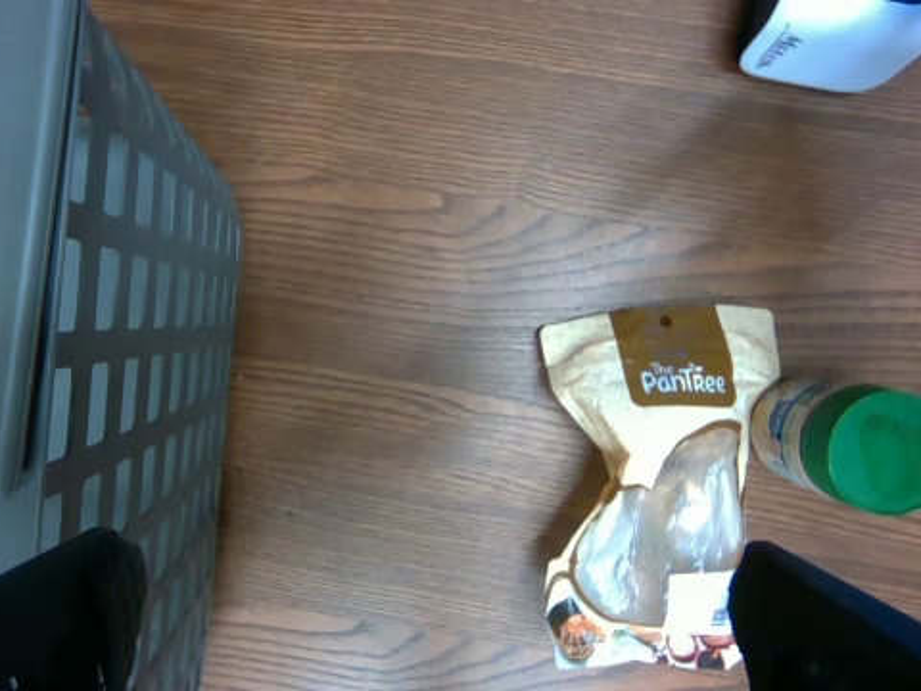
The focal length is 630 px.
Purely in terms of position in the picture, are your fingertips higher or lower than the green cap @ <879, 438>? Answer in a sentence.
The fingertips are lower in the picture.
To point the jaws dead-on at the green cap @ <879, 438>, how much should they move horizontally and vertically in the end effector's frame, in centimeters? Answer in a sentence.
The alignment correction needed for the green cap @ <879, 438> in the gripper's own frame is 23.2cm right and 11.1cm down.
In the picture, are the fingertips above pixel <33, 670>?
Yes.
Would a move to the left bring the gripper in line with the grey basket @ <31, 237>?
Yes
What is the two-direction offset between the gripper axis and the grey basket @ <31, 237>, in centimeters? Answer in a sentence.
The alignment correction needed for the grey basket @ <31, 237> in the end effector's frame is 9.0cm left and 3.3cm up.
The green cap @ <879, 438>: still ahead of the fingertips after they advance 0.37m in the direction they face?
No
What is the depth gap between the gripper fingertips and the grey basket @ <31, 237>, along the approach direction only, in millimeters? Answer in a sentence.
The grey basket @ <31, 237> lies ahead of the gripper tips, along the gripper axis, by 65mm.
